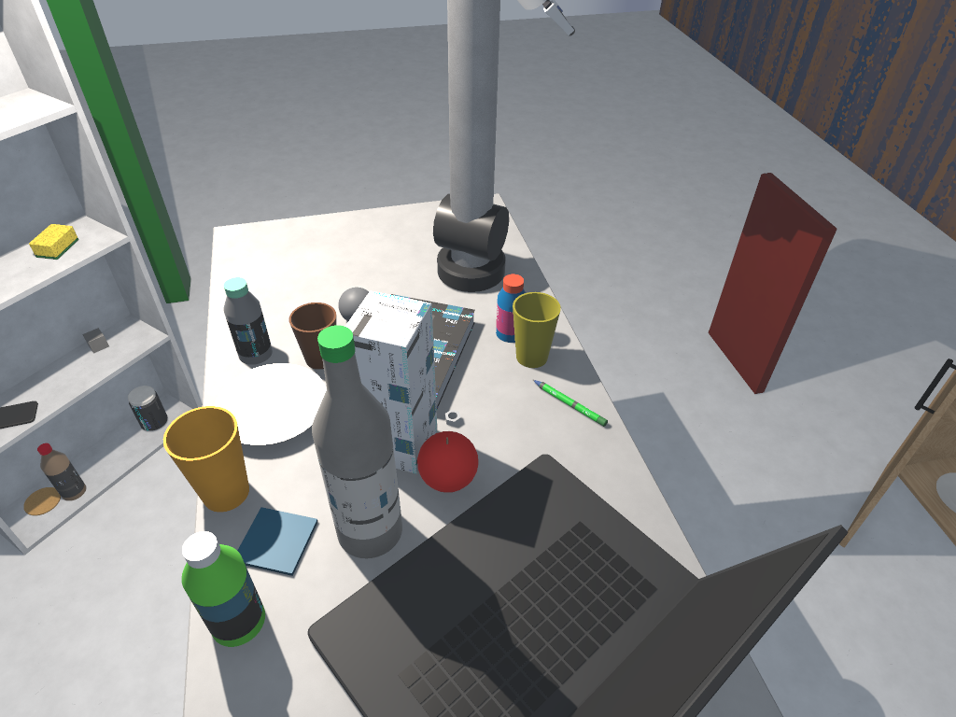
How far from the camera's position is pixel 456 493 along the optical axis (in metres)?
0.815

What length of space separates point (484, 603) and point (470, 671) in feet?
0.234

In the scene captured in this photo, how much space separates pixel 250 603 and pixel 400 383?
0.872ft

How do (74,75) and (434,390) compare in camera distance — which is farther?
(74,75)

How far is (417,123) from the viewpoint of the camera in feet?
11.765

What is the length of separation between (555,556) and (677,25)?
502.1 centimetres

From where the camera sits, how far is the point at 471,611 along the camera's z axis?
0.694 meters

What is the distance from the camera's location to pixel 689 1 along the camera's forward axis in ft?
15.083

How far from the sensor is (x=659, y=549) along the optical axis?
2.457ft

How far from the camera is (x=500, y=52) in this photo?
14.408 ft

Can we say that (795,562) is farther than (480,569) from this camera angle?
No

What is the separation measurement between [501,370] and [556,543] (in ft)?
0.979

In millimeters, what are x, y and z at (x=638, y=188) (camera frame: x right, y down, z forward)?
(751, -799, 3110)

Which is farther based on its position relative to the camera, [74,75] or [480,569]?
[74,75]

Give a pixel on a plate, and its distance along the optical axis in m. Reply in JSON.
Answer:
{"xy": [273, 401], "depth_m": 0.915}

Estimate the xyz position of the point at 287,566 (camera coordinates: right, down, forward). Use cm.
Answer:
(-21.1, 23.0, 73.5)

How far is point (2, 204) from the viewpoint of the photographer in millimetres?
1489

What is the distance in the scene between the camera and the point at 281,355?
3.246ft
